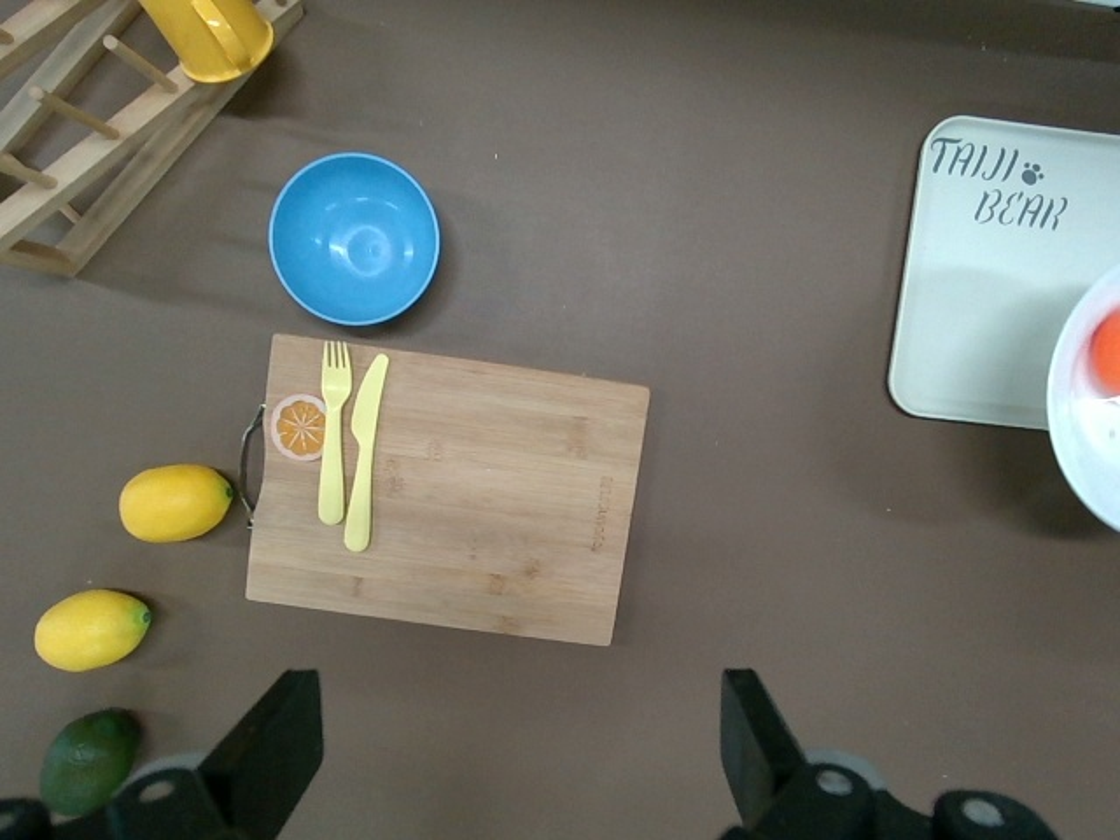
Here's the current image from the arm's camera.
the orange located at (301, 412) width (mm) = 46
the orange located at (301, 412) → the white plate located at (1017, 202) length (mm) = 659
